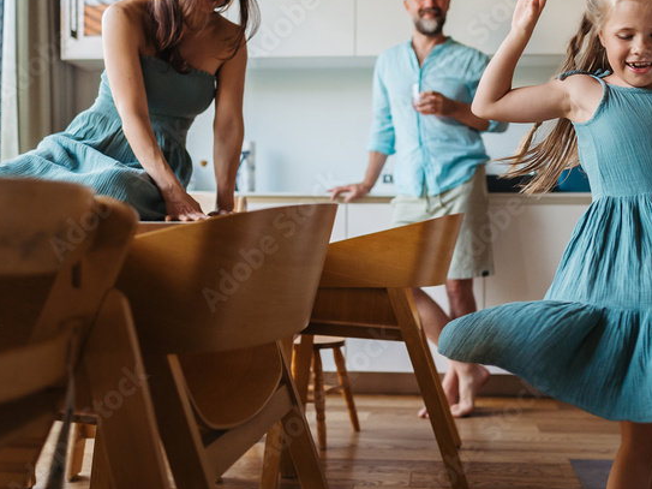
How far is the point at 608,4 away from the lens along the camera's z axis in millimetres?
1383

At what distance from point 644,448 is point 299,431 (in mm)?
579

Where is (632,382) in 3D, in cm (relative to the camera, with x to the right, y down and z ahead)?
(45, 20, 111)

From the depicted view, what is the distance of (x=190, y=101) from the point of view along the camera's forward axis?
1.85 meters

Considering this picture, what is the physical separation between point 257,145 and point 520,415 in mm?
1889

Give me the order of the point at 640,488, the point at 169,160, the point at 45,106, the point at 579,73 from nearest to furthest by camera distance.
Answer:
the point at 640,488 → the point at 579,73 → the point at 169,160 → the point at 45,106

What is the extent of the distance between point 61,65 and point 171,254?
310 cm

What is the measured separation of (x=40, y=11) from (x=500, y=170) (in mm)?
2185

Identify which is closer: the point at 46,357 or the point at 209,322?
the point at 46,357

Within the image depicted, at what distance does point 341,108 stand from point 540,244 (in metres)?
1.28

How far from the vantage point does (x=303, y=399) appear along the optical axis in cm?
170

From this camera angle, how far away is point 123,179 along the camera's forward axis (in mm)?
1598

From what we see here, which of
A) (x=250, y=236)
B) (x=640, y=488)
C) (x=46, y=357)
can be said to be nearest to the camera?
(x=46, y=357)

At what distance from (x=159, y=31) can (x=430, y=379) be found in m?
1.10

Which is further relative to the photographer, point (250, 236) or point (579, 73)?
point (579, 73)

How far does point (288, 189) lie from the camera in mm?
3921

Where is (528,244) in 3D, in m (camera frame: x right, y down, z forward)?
(0.84, 0.00, 3.14)

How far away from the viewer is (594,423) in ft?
8.75

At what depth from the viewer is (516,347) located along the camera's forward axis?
3.82 feet

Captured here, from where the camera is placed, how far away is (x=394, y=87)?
3105 millimetres

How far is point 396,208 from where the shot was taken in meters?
3.11

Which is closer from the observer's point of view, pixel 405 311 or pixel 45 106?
pixel 405 311

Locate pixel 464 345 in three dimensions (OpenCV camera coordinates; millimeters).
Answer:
(223, 162, 1225)
